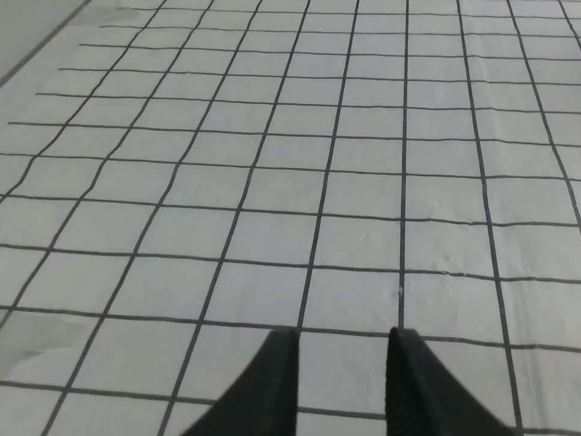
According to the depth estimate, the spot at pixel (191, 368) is 24.4 cm from the camera.
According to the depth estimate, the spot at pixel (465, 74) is 42.6 cm from the camera.
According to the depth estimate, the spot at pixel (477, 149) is 35.1 cm from the camera.
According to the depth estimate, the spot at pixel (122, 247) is 30.4 cm from the camera.
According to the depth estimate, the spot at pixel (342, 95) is 41.0 cm from the camera.
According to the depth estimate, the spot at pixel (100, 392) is 23.9 cm from the camera.
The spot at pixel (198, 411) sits 22.9 cm from the camera.
